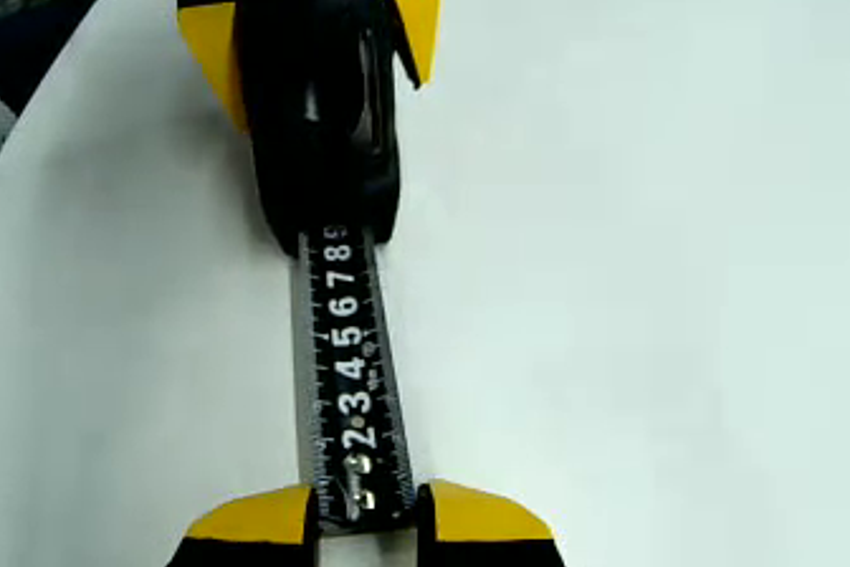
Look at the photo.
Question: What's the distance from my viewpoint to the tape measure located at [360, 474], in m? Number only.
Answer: 0.116

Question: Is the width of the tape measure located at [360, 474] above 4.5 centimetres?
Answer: No

